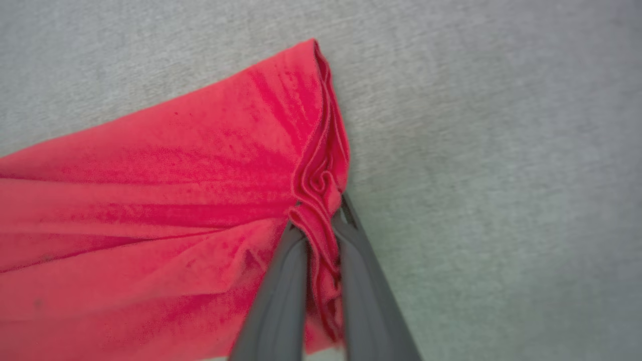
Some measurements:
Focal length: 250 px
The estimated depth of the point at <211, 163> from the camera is 0.107 m.
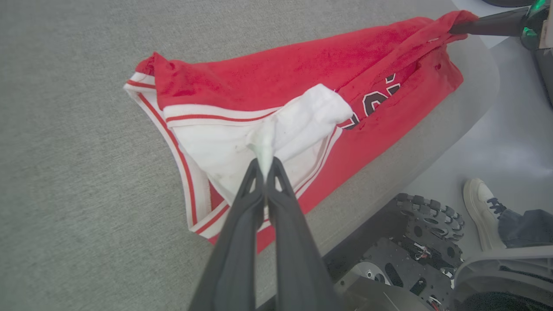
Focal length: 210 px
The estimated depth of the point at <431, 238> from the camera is 0.501 m.
